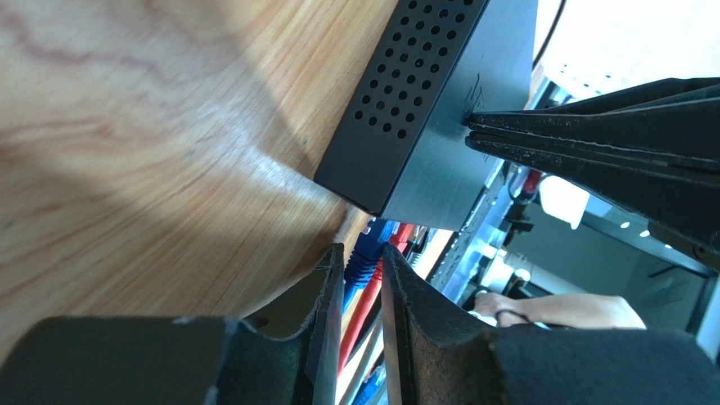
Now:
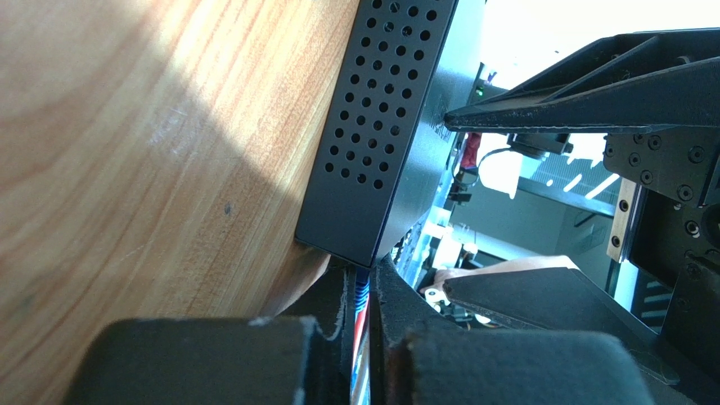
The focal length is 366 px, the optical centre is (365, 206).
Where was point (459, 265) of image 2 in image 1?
[506, 292]
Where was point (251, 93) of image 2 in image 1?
[340, 56]
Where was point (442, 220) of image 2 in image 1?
[495, 241]
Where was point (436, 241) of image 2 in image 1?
[487, 260]
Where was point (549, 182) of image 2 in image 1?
[624, 224]
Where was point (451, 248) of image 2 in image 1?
[502, 272]
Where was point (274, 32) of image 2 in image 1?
[361, 17]
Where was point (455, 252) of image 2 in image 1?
[505, 276]
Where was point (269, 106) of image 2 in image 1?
[350, 69]
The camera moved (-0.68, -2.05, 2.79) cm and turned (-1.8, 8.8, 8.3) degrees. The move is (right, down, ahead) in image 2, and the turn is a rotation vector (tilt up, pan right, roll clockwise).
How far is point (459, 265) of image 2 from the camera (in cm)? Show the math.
In image 1: (506, 292)
Lens distortion: small
With the camera's turn undone = (506, 292) rotated by (1.8, -8.8, -8.3) degrees = (453, 260)
Parallax in x = 453 - 459 = -6 px, too small to triangulate
Depth by eye ≈ 117.1 cm
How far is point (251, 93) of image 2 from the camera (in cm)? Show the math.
In image 1: (340, 56)
Lens distortion: small
With the camera's turn undone = (340, 56) rotated by (1.8, -8.8, -8.3) degrees = (258, 48)
Parallax in y = 48 - 93 = -45 px
Pixels from centre = 48 - 206 = -158 px
Depth = (focal length * move down - pixels from centre * move ahead) / parallax = (366 * (-2.05) - (-158) * 2.79) / (-45) = (-750.3 - (-440.82)) / (-45) = -309.48 / (-45) = 6.9 cm
